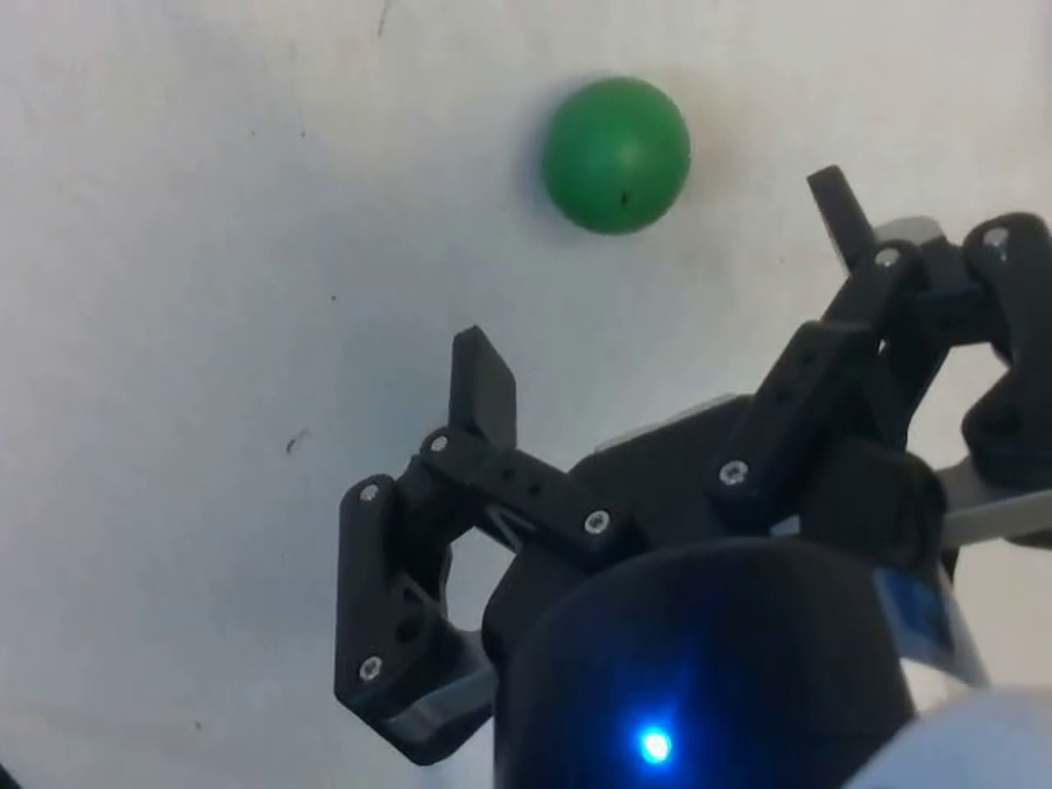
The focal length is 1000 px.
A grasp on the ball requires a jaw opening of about 4.3 cm.
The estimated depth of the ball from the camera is 27.8 cm.
